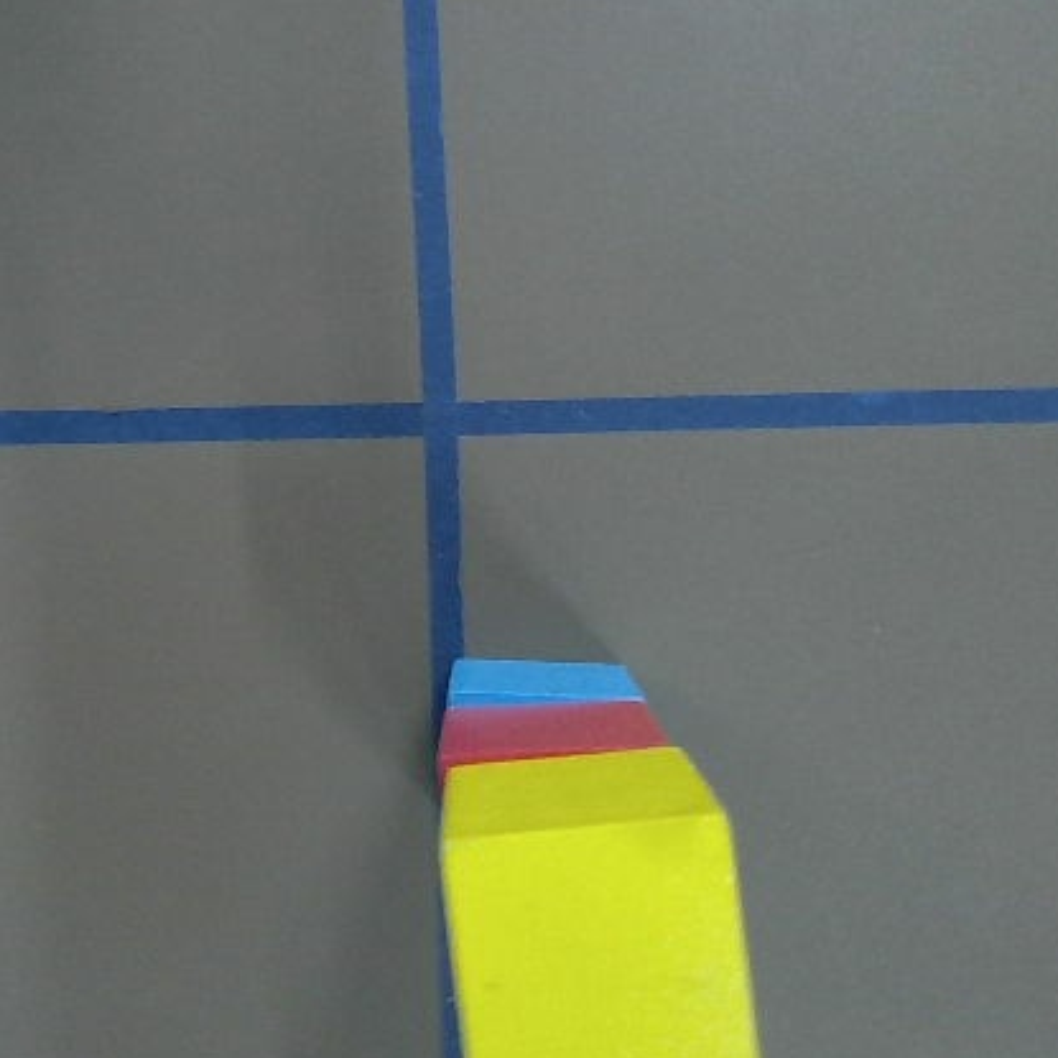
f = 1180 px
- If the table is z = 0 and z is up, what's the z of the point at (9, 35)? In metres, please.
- 0.000 m.
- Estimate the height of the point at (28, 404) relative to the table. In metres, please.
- 0.000 m.
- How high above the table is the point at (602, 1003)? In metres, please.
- 0.146 m.
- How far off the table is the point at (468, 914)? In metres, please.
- 0.145 m.
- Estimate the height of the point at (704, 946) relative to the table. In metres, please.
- 0.146 m.
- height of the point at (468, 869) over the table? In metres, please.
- 0.145 m.
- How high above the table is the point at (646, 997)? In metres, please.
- 0.146 m.
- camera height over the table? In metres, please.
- 0.349 m.
